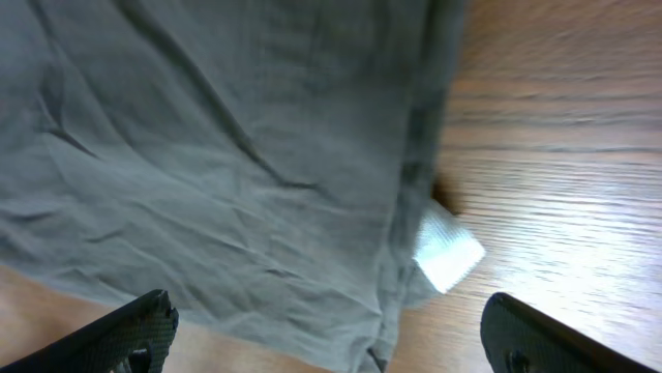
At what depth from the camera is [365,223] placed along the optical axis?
0.417 feet

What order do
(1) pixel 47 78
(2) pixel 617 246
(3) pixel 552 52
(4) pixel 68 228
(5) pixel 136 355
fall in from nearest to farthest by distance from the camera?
(5) pixel 136 355 → (3) pixel 552 52 → (2) pixel 617 246 → (1) pixel 47 78 → (4) pixel 68 228

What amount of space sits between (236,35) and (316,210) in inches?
2.73

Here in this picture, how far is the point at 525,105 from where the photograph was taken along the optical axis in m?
0.12

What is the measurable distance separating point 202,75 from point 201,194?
0.05 m

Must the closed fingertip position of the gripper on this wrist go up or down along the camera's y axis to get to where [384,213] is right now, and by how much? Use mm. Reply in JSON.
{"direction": "up", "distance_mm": 24}

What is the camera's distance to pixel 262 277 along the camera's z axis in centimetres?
17.1

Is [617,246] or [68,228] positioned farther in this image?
[68,228]

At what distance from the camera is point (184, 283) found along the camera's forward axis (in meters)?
0.18

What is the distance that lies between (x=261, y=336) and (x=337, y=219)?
10.2cm

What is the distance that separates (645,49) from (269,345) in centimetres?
20.8

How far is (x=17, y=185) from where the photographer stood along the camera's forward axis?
0.18 m

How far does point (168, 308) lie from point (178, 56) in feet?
0.30

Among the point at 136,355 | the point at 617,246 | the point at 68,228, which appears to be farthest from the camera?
the point at 68,228

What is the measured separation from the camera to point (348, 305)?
0.16m

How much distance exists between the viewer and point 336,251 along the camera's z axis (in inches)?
5.47

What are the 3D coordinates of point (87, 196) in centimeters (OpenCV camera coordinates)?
(-12.6, 0.6, 17.5)

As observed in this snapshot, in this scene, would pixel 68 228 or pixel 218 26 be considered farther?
pixel 68 228

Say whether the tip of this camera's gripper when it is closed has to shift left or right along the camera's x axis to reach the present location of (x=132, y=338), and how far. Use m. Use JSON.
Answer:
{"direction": "left", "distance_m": 0.044}

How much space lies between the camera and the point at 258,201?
0.14 meters

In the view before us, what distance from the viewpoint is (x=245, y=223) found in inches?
6.03

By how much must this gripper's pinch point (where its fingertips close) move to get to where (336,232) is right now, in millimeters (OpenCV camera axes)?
(4, -16, 39)

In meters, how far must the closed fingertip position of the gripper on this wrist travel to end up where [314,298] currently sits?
0.07

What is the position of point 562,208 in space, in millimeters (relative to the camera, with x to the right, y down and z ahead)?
(92, 9, 131)

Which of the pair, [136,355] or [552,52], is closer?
[136,355]

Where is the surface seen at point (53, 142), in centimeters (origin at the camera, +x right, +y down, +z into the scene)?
(-13.7, -2.1, 16.6)

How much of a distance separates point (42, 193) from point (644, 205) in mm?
279
